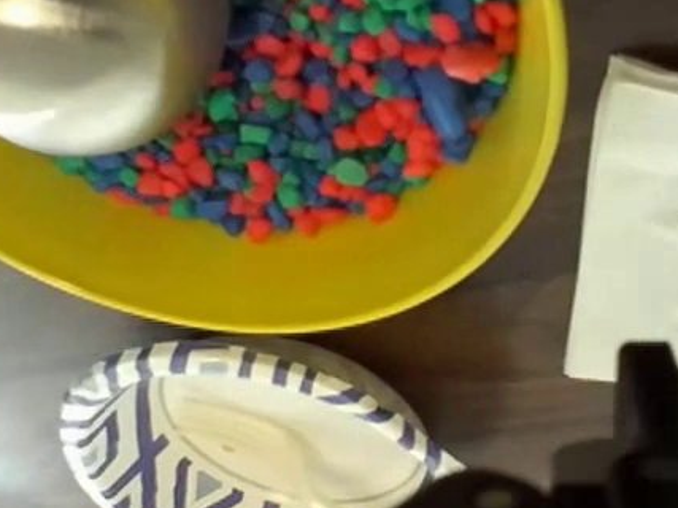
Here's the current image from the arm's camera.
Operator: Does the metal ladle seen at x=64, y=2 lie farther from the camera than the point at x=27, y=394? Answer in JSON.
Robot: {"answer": false}
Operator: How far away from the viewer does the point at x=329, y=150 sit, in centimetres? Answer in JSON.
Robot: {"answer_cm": 28.0}
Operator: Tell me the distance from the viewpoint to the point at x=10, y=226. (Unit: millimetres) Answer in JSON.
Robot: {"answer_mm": 303}
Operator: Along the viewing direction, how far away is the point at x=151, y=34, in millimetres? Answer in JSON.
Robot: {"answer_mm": 246}
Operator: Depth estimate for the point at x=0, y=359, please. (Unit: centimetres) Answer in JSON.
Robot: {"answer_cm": 46.7}
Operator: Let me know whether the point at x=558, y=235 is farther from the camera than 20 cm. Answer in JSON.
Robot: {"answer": true}
